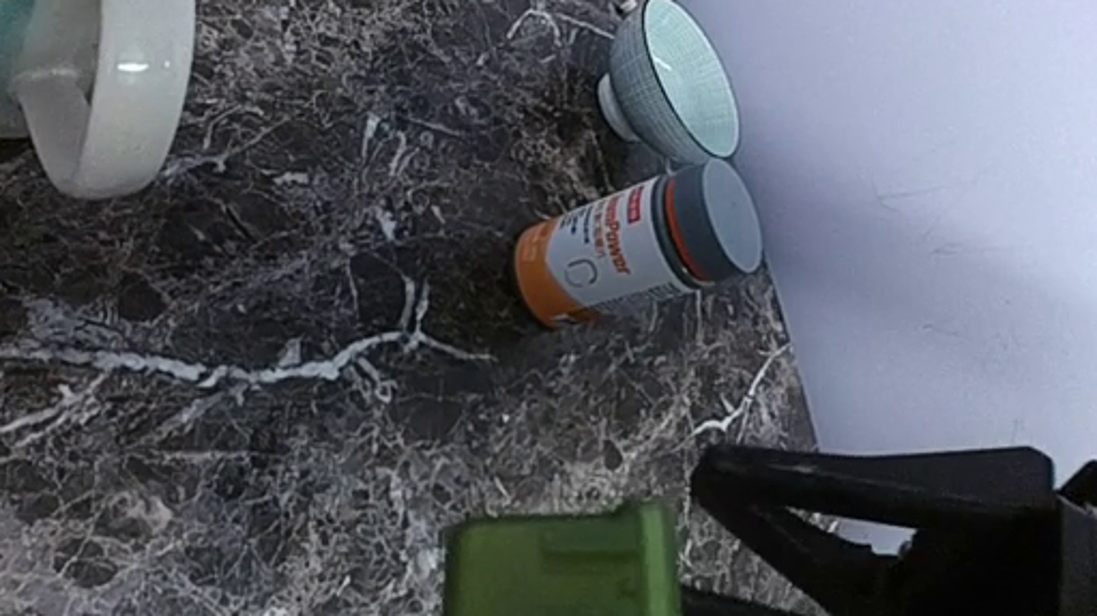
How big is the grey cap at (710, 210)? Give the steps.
Actual size ~ 4.6 cm
Endpoints: (700, 167), (728, 277)
Apparent size = sqrt((728 - 700)**2 + (277 - 167)**2) = 114 px
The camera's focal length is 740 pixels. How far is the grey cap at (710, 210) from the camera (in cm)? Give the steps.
Depth = focal length * actual size / apparent size = 740 * 4.6 / 114 = 29.9 cm
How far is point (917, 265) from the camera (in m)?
0.60
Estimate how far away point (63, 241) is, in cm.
19.4
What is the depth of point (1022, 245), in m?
0.53
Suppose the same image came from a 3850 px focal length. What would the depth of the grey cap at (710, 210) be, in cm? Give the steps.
Depth = focal length * actual size / apparent size = 3850 * 4.6 / 114 = 155.4 cm
